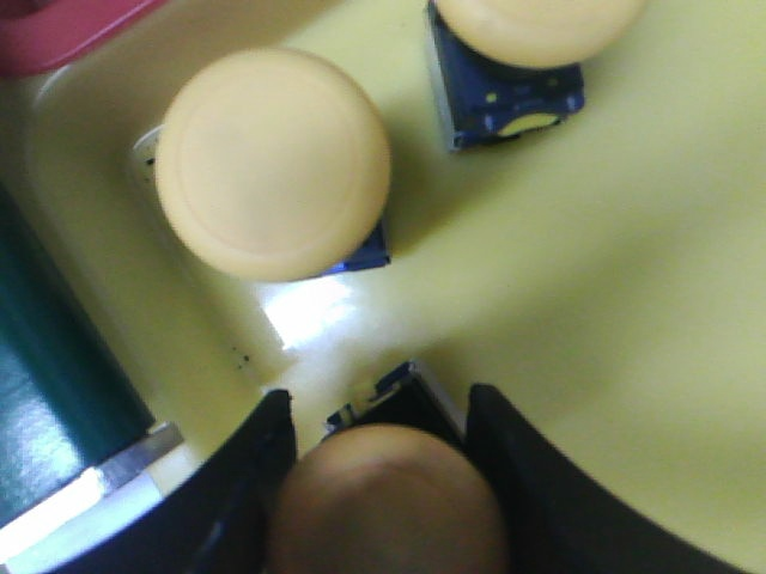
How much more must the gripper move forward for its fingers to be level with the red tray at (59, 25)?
Looks like 5.8 centimetres.
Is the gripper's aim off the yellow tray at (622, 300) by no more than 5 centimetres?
No.
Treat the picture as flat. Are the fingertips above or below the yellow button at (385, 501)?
The fingertips appear above the yellow button at (385, 501) in the picture.
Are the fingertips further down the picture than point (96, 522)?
No.
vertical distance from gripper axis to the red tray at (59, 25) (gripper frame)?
Estimate: 7.7 centimetres up.
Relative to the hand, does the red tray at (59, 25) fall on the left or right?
Left.
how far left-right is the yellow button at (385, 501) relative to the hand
0.2 centimetres to the left or so.
